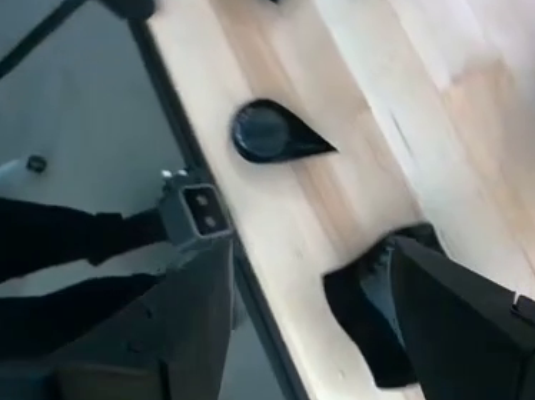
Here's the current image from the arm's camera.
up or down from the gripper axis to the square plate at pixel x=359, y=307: Down
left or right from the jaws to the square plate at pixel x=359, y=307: Right
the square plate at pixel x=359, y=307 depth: 31.4 cm
